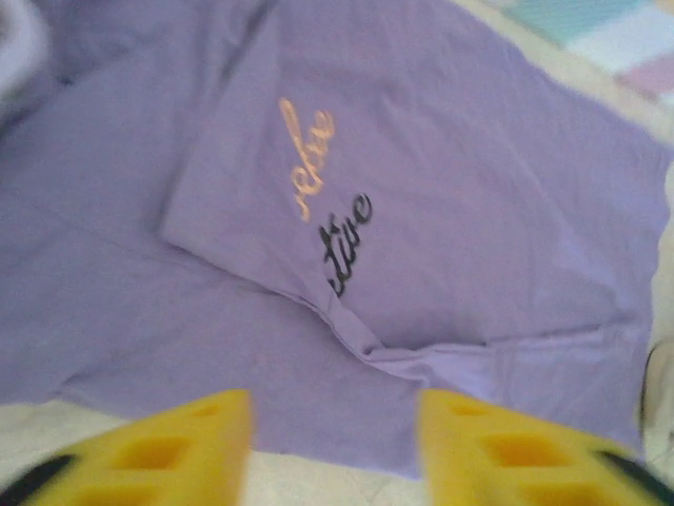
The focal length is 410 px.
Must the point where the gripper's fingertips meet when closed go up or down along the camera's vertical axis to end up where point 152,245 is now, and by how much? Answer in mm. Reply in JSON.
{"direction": "up", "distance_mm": 40}

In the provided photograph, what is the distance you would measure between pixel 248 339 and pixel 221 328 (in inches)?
0.72

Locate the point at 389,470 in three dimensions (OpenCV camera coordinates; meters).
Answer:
(0.043, 0.160, 0.304)

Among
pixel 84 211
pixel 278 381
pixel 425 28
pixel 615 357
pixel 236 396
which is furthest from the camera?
pixel 615 357

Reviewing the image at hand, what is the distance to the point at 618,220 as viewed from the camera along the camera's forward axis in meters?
0.453

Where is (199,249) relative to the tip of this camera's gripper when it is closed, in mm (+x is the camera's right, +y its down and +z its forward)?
(-78, -38, 150)

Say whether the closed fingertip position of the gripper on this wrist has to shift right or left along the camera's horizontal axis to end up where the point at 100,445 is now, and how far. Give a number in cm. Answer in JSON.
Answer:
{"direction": "left", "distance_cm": 3.8}

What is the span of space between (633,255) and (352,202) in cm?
37.4

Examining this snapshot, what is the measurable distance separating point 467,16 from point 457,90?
67 millimetres

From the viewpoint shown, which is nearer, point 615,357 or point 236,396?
point 236,396

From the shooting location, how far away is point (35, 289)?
20.6cm

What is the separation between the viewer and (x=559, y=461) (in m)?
0.062

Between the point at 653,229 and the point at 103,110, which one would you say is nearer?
the point at 103,110

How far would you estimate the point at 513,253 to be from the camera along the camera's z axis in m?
0.371

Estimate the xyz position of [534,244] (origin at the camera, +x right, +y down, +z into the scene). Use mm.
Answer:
(190, -10, 385)

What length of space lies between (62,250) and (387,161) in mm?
215

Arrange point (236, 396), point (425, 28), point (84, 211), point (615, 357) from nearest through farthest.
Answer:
point (236, 396) < point (84, 211) < point (425, 28) < point (615, 357)

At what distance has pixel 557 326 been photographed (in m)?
0.400

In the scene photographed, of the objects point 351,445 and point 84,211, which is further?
point 351,445

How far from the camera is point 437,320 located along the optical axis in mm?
328

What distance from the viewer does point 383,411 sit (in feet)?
0.992

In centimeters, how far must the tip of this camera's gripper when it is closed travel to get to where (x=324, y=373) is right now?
19.3

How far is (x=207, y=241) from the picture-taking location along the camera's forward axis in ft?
0.805

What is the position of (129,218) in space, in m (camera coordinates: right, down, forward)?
(-0.111, -0.020, 0.226)

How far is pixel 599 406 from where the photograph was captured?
1.413 ft

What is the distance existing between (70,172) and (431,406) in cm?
21.7

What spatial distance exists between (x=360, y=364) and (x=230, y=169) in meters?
0.160
